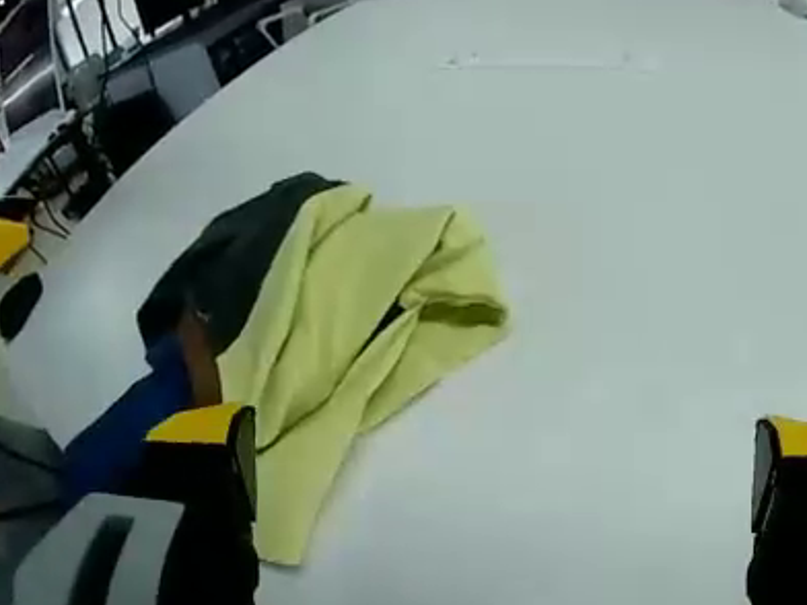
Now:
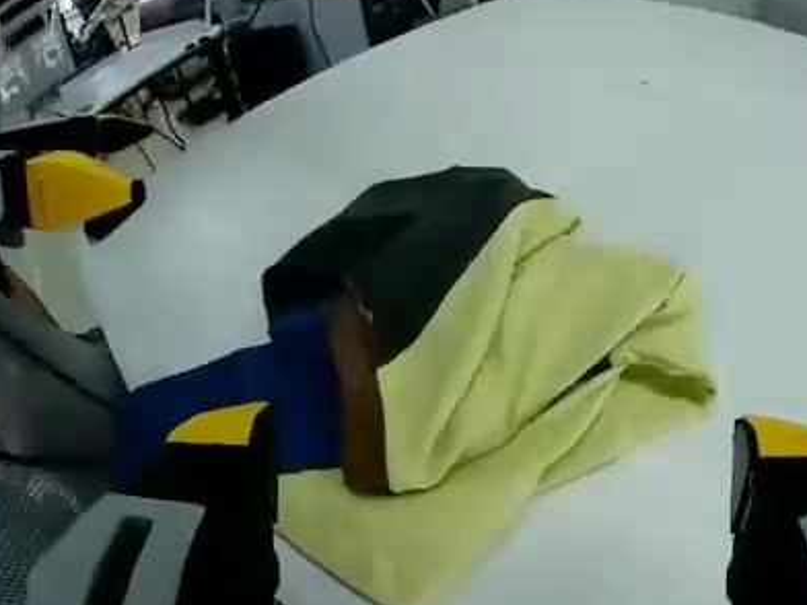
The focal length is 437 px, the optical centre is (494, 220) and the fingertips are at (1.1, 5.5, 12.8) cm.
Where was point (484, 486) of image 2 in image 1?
[313, 437]
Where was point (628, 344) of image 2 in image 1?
[414, 287]
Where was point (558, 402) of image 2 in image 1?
[364, 351]
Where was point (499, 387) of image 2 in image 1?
[309, 349]
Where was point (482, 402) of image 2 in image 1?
[297, 363]
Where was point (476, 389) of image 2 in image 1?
[289, 354]
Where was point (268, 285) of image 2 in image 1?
[142, 321]
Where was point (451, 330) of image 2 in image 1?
[263, 312]
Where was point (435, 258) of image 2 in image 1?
[248, 259]
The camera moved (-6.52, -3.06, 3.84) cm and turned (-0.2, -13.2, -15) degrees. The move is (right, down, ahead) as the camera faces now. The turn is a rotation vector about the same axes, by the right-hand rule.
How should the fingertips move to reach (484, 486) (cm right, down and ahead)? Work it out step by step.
In image 1: (313, 437)
Lens distortion: too large to triangulate
Depth: about 16.7 cm
Right of the camera: about -0.4 cm
Down from the camera: about 11.8 cm
Offset = (right, down, depth) - fingertips = (-0.4, 11.8, 16.7) - (1.1, 5.5, 12.8) = (-1.5, 6.3, 3.9) cm
Would the fingertips close on that exact spot? no
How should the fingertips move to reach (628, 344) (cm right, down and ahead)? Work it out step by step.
In image 1: (414, 287)
Lens distortion: too large to triangulate
Depth: about 20.4 cm
Right of the camera: about 6.7 cm
Down from the camera: about 6.2 cm
Offset = (right, down, depth) - fingertips = (6.7, 6.2, 20.4) - (1.1, 5.5, 12.8) = (5.6, 0.7, 7.6) cm
Would the fingertips close on that exact spot? no
